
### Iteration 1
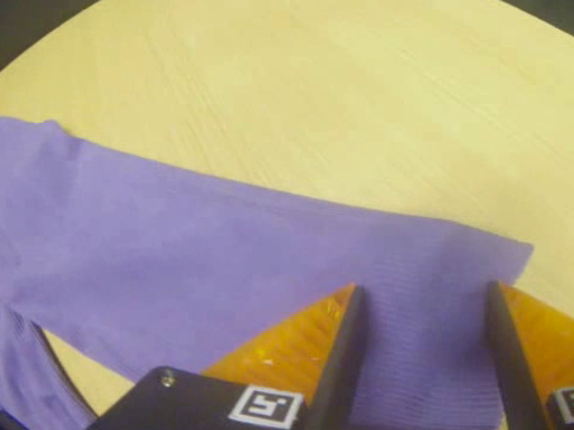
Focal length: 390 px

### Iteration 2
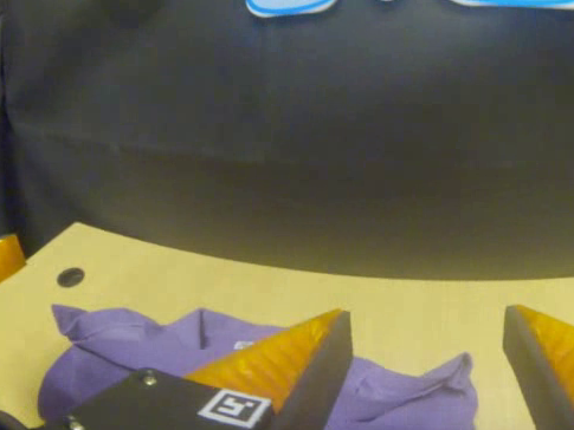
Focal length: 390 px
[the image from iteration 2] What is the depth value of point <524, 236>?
About 34.7 centimetres
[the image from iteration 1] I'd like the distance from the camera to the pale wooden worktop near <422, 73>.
About 20.2 centimetres
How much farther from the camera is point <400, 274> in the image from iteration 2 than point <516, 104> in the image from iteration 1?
26.4 centimetres
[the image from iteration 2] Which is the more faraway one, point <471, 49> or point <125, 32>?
Point <125, 32>
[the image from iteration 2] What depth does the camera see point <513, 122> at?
About 28.1 centimetres
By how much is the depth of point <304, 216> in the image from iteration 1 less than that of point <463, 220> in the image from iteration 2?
18.1 centimetres
